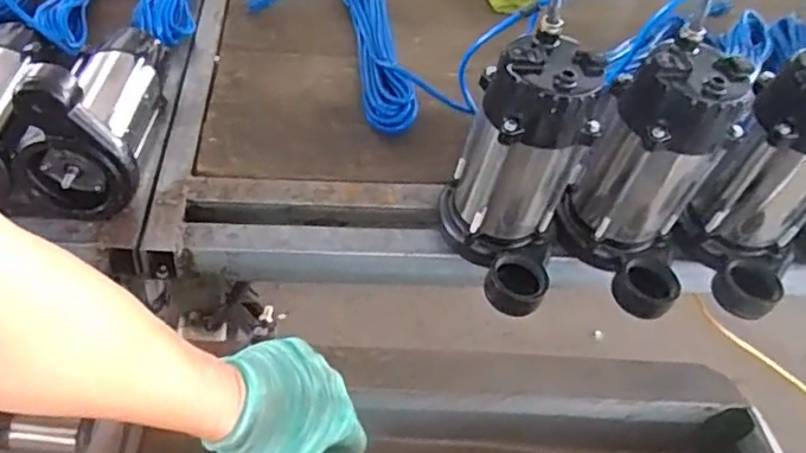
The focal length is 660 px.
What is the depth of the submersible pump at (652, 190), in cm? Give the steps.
Endpoints: (711, 45), (615, 301)
Actual span ≈ 25.7 cm
Span in pixels = √((711 - 615)² + (301 - 45)²) = 273 px
Depth = focal length × actual span / span in pixels = 660 × 25.7 / 273 = 62.1 cm
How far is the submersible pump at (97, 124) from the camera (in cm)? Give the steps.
Endpoints: (110, 36), (109, 217)
Actual span ≈ 19.7 cm
Span in pixels = √((110 - 109)² + (217 - 36)²) = 181 px
Depth = focal length × actual span / span in pixels = 660 × 19.7 / 181 = 71.8 cm
